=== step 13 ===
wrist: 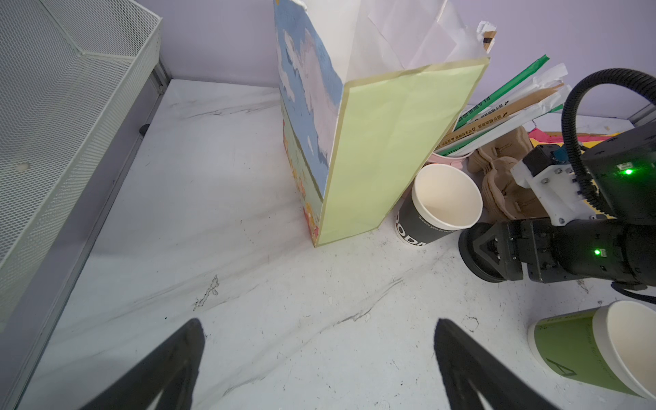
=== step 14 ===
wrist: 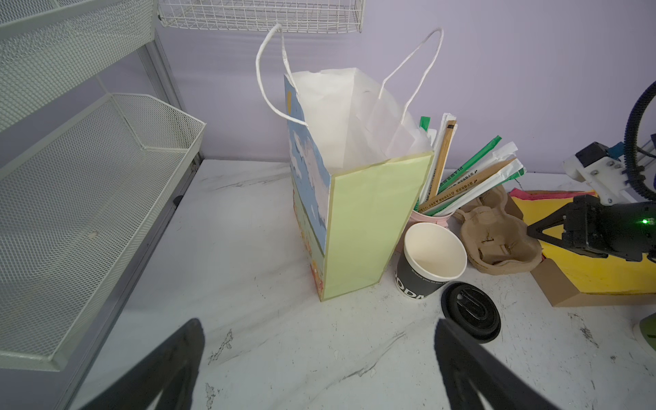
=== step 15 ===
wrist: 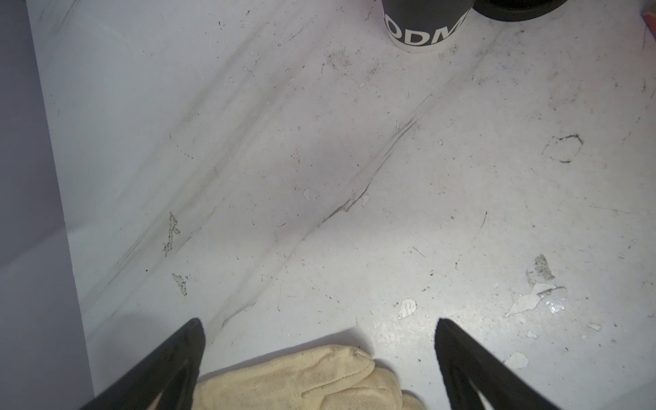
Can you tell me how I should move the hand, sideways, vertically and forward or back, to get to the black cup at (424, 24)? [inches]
right 2.9 inches, then up 4.7 inches, then forward 5.3 inches
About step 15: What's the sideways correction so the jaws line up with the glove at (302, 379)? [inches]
left 0.7 inches
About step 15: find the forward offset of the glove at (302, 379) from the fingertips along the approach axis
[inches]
2.4 inches
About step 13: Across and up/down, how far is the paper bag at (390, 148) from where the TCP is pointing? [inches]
right 2.4 inches, then up 1.5 inches
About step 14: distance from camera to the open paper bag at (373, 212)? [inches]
9.9 inches
